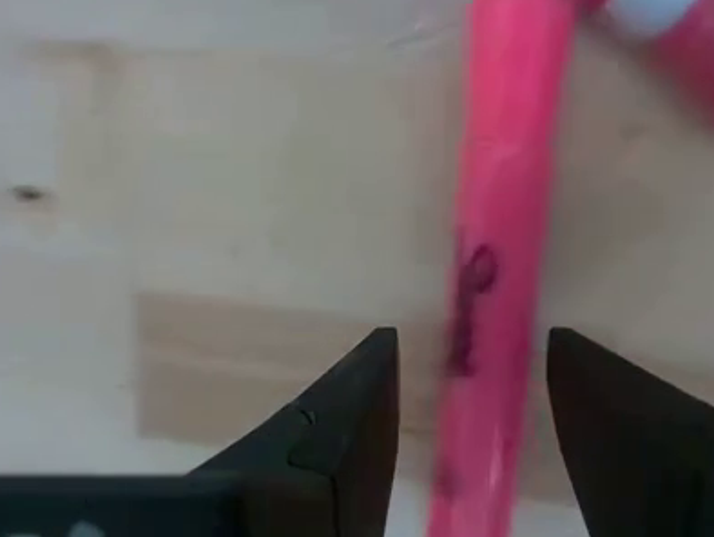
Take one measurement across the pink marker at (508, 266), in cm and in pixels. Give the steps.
Actual size ~ 1.5 cm
Edge pixels: (456, 262), (539, 269)
Apparent size = sqrt((539 - 456)**2 + (269 - 262)**2) = 83 px
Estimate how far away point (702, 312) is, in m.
0.112
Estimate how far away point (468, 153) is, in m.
0.102
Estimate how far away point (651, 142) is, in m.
0.105
